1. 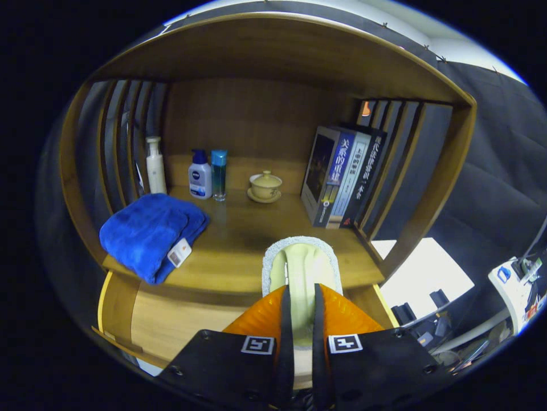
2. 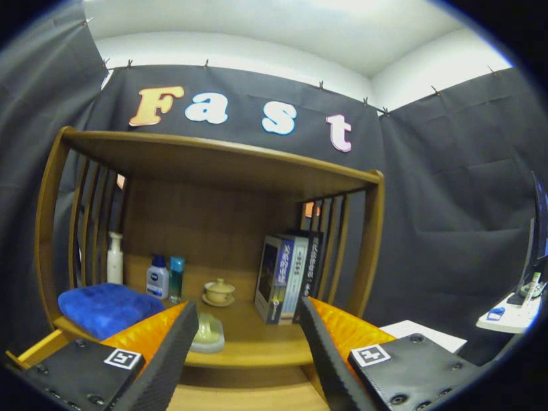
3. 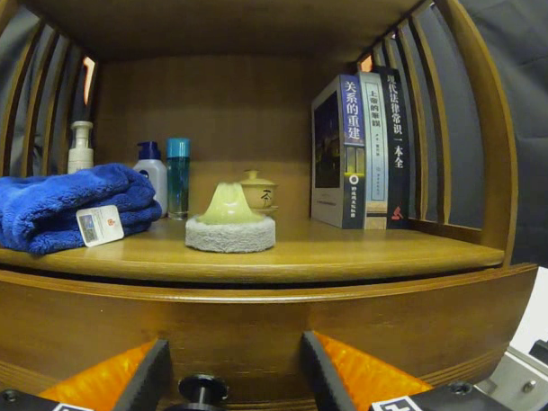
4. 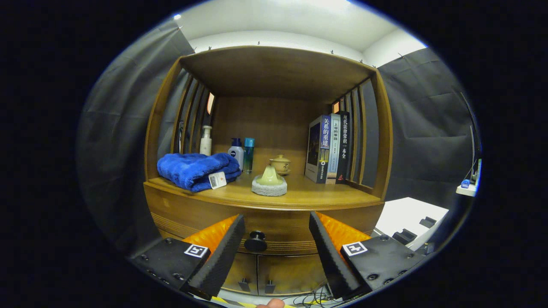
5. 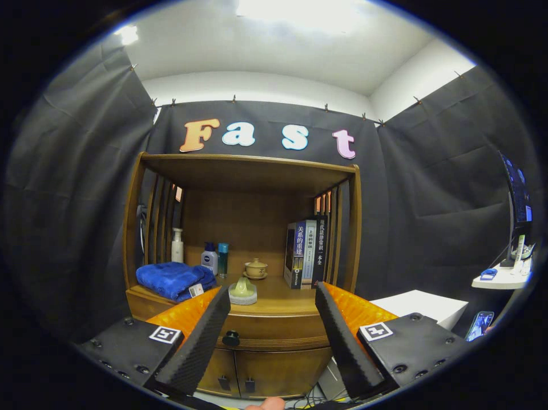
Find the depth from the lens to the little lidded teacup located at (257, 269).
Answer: 636 mm.
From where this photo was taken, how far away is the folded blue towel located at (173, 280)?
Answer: 362 mm.
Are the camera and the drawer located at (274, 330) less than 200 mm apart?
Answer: No.
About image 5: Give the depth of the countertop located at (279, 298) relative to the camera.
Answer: 459 mm.
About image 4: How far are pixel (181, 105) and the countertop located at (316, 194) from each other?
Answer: 487 mm.
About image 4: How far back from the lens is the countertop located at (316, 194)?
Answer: 306 mm.
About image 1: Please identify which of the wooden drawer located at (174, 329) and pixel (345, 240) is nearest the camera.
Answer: The wooden drawer located at (174, 329).
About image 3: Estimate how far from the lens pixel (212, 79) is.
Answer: 542 mm.
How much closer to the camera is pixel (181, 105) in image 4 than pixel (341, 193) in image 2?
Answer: 160 mm.
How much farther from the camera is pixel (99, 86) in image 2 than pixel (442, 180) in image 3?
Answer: 567 mm.
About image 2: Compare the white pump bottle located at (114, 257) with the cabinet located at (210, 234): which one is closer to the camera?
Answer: The white pump bottle.
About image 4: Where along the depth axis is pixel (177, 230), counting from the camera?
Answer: 229 mm.
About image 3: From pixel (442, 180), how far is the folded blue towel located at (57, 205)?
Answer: 407 mm.
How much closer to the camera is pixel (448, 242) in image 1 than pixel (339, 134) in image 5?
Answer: 788 mm.
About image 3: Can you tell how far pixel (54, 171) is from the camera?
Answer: 379 mm.
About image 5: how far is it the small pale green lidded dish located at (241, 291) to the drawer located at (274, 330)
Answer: 137 mm.
